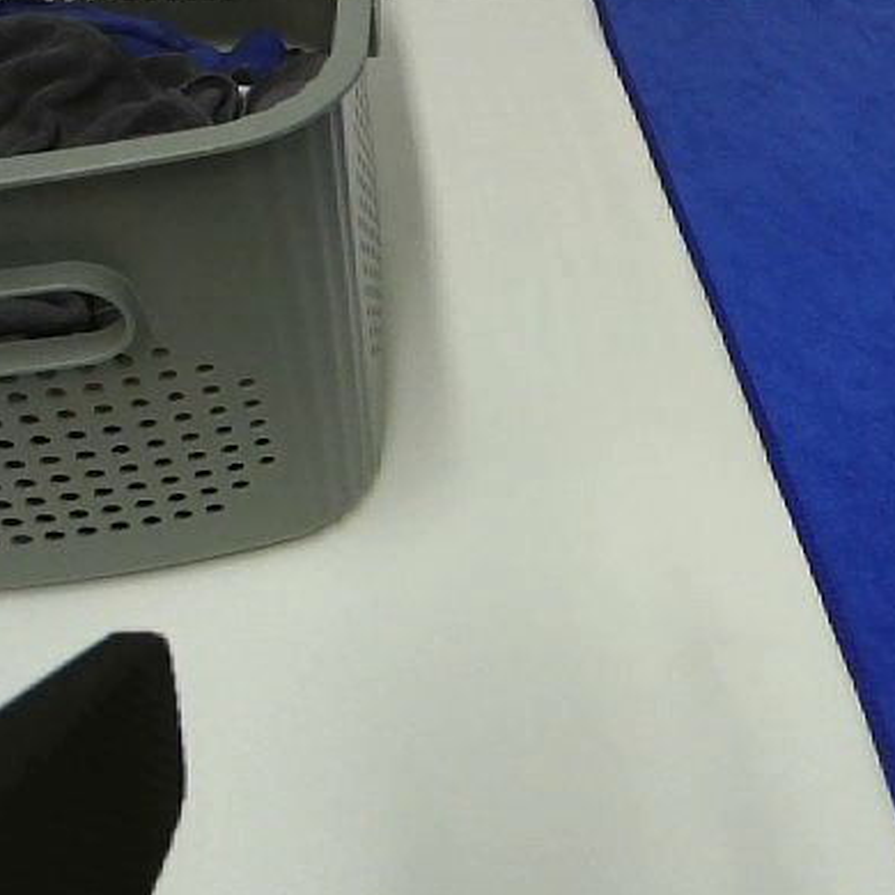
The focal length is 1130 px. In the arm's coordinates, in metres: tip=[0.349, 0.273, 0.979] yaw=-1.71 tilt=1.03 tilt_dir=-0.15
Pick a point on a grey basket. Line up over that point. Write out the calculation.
Grey basket: pixel (122, 393)
Spot straight below the gripper: below the picture
Error right in the picture ≈ -0.125 m
Error up in the picture ≈ 0.159 m
Picture right, in the arm's axes = (cos(yaw), sin(yaw)) = (cos(-1.71), sin(-1.71)) = (-0.139, -0.990)
Picture up, in the arm's axes = (-sin(yaw), cos(yaw)) = (0.990, -0.139)
Move = error right × picture right + error up × picture up = -0.125 × (-0.139, -0.990) + 0.159 × (0.990, -0.139) = (0.175, 0.102) m
Target = tip + move = (0.349, 0.273) + (0.175, 0.102) = (0.524, 0.375) m
Length of the move = √(0.175² + 0.102²) = 0.203 m
Lined up to begin with (within 0.02 m)? 0.203 ≥ 0.02, so no
